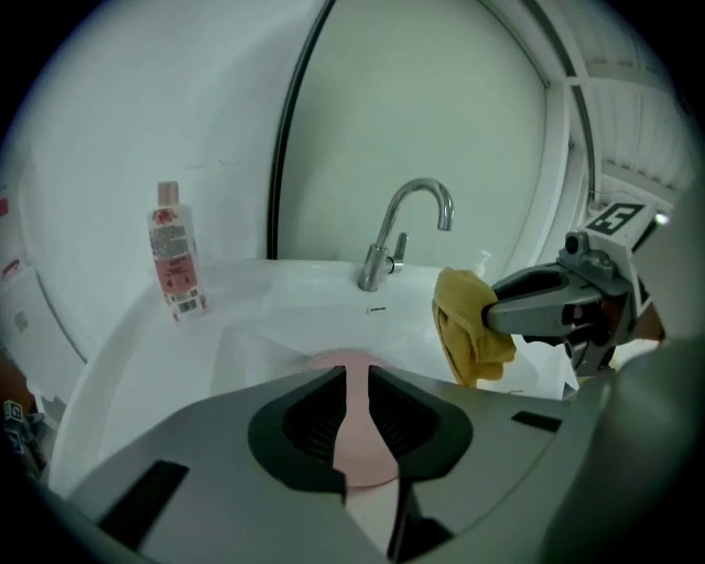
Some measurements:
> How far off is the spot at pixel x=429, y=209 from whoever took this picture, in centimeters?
57.2 cm
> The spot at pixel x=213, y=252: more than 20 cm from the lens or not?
yes
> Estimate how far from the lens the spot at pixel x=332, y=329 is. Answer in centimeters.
33.5 cm
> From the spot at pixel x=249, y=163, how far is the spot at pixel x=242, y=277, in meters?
0.220 m
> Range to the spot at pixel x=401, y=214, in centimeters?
55.0 cm
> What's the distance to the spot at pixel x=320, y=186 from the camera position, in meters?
0.430 m
